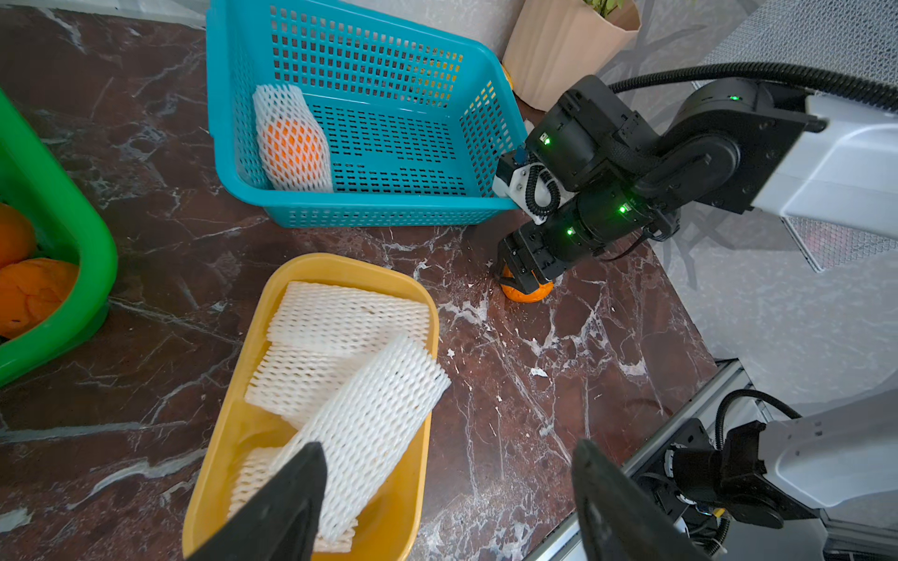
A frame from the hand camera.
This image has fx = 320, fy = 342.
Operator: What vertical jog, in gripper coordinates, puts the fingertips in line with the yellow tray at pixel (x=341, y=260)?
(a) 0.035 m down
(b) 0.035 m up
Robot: (a) 0.035 m down
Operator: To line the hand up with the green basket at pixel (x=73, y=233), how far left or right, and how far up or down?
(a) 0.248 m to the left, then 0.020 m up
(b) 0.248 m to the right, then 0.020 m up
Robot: (a) 0.248 m to the left, then 0.020 m up
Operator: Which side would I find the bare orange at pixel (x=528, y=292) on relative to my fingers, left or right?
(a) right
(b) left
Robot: (a) right
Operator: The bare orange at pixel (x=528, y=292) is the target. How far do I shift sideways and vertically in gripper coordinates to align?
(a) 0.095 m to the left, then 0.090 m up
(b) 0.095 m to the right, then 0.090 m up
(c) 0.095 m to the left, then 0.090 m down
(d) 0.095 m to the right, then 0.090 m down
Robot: (d) 0.095 m to the right, then 0.090 m down
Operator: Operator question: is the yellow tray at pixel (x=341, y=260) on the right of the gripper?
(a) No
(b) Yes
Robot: (a) No
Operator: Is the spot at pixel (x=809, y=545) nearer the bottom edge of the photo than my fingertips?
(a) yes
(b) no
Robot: (a) yes
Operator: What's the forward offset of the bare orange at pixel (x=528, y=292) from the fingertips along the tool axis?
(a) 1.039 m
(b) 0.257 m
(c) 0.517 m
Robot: (b) 0.257 m
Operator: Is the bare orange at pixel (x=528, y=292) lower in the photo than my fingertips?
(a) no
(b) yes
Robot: (a) no
